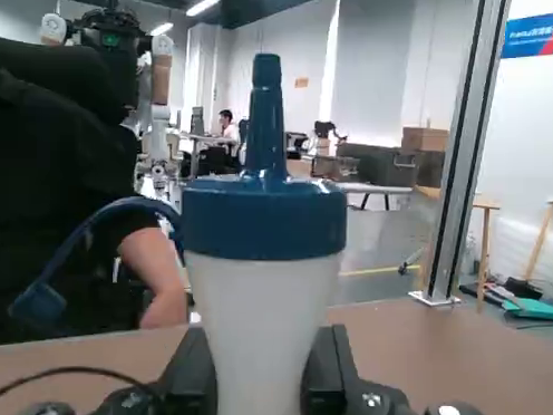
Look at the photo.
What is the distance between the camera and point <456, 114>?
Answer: The depth is 0.63 m.
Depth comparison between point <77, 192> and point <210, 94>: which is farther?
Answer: That would be point <210, 94>.
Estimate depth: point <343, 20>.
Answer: I'd say 5.56 m.
